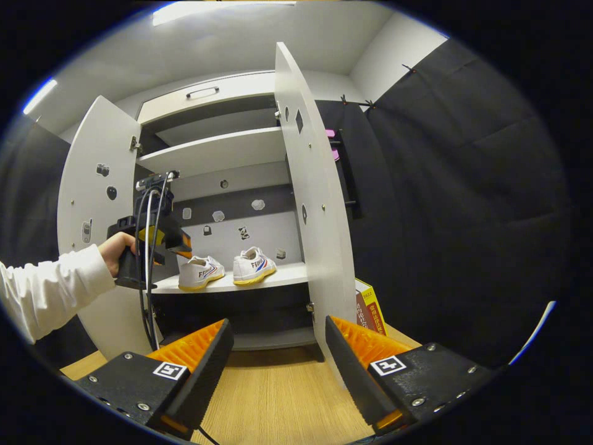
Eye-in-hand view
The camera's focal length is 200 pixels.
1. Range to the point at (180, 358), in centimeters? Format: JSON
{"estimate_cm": 7.2}
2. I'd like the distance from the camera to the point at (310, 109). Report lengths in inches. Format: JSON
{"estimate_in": 9.1}
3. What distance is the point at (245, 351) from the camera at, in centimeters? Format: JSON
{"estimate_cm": 54.7}
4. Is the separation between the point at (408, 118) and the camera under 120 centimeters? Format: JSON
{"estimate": true}
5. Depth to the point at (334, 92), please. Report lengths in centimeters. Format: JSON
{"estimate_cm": 152.0}
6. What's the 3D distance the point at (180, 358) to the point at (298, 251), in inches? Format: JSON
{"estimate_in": 27.2}
